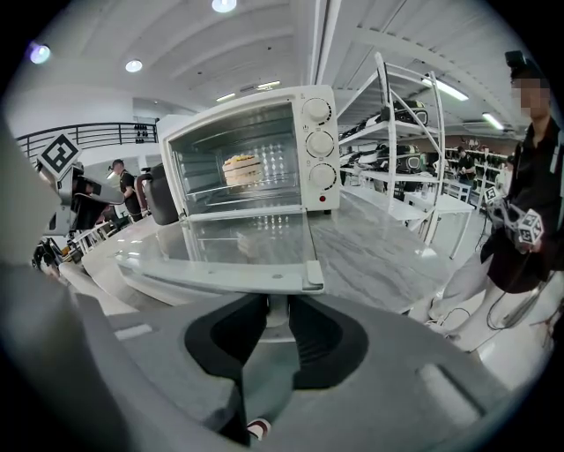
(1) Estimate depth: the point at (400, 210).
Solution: 108.1 centimetres
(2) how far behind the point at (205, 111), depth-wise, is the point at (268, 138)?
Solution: 21.7 centimetres
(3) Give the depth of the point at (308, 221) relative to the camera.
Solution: 28.6 centimetres
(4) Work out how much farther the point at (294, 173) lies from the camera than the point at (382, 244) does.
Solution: 29.4 centimetres
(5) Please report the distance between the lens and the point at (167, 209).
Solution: 39.9 centimetres
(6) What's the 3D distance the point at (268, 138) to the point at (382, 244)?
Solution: 46.7 centimetres
